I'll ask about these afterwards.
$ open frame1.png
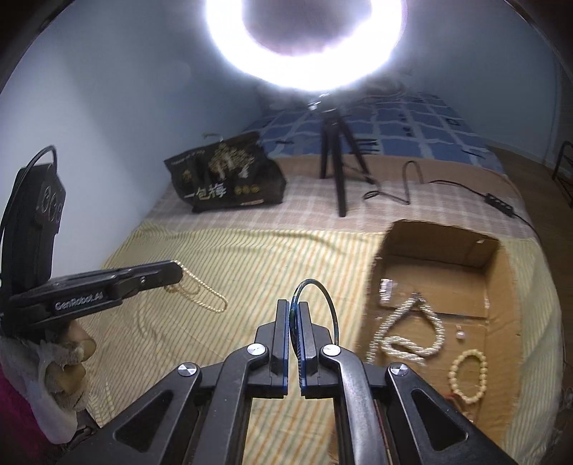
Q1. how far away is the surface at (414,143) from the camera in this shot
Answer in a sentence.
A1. I'd estimate 51.2 cm.

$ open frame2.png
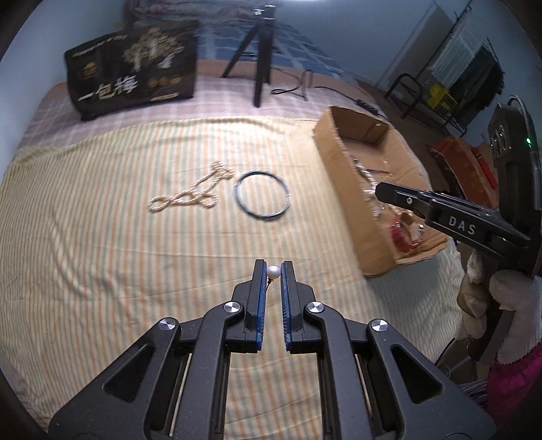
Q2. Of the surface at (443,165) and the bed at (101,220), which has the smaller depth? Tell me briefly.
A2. Looks like the bed at (101,220).

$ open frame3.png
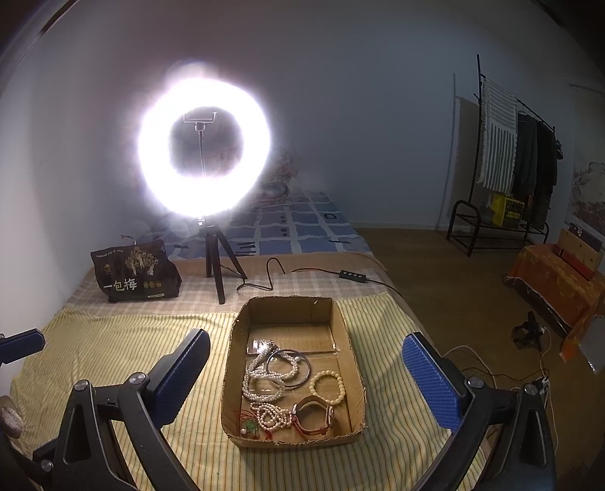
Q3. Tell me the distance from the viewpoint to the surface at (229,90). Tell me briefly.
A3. Roughly 34.0 cm from the viewpoint.

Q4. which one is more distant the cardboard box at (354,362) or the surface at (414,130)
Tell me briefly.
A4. The surface at (414,130).

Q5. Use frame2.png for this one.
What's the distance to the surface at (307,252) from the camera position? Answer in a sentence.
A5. Its depth is about 24.1 cm.

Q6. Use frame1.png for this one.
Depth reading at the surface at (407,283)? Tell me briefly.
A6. Roughly 24.7 cm.

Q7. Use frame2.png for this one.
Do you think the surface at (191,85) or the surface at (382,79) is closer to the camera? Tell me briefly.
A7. The surface at (191,85), by the look of it.

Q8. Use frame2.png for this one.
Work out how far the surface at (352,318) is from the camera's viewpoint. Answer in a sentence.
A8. Its depth is about 21.7 cm.

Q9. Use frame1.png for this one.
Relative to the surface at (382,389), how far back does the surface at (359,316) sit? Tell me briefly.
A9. Roughly 18.3 cm farther from the camera.

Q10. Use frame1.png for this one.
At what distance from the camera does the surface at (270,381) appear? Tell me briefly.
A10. About 6.7 cm.

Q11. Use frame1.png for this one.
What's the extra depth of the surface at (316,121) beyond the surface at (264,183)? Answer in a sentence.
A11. Depth difference is 35.0 cm.

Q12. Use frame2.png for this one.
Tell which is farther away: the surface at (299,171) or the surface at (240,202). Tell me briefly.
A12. The surface at (299,171), by depth.

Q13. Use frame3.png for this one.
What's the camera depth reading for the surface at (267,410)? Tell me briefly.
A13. 27.8 cm.

